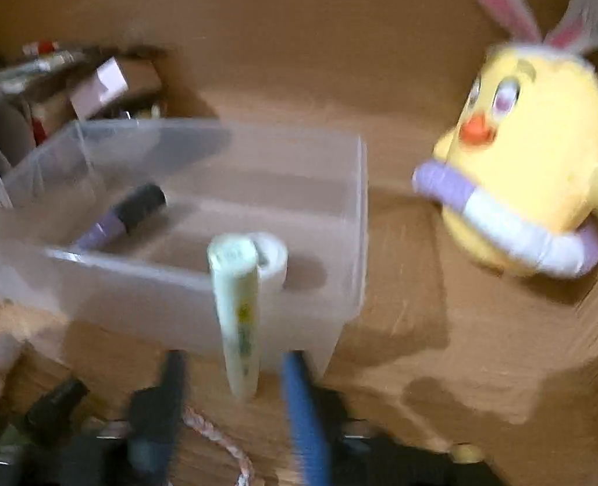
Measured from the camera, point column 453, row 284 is 10.1 in away.
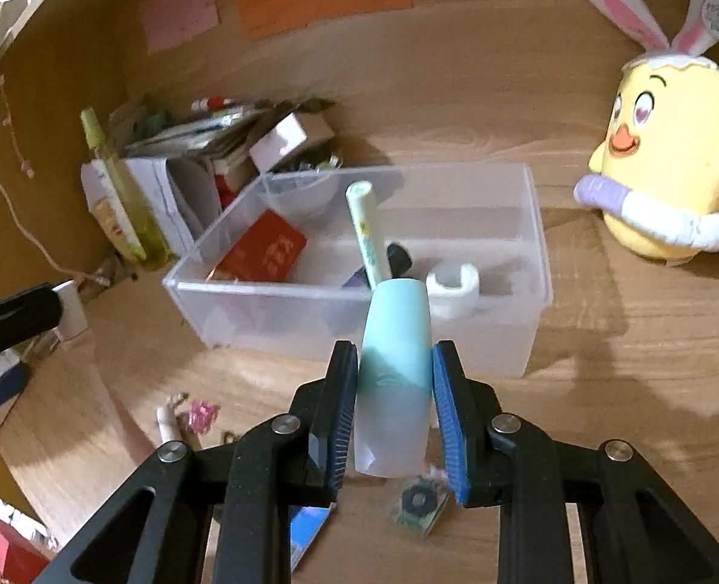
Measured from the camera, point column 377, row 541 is 6.6 in away.
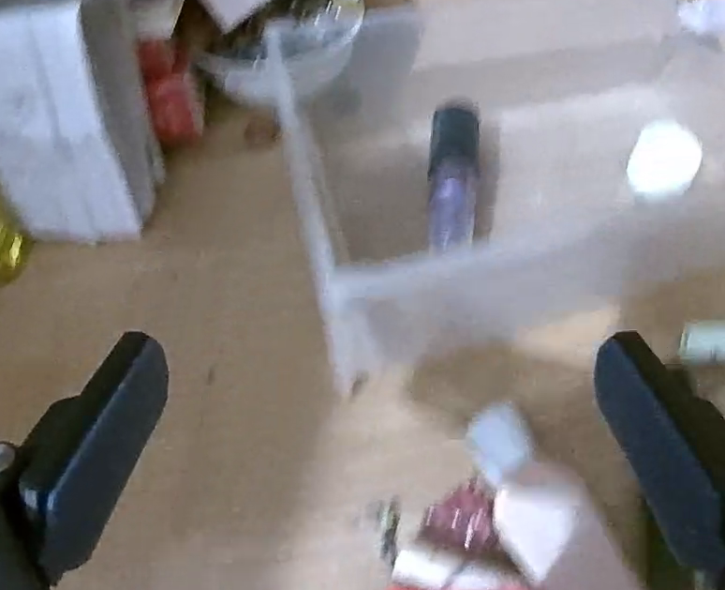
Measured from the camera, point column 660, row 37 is 12.3 in away.
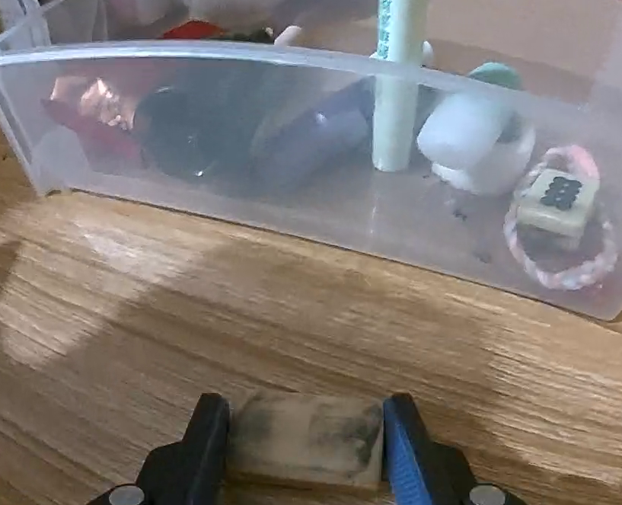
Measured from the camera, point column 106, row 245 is 6.8 in away.
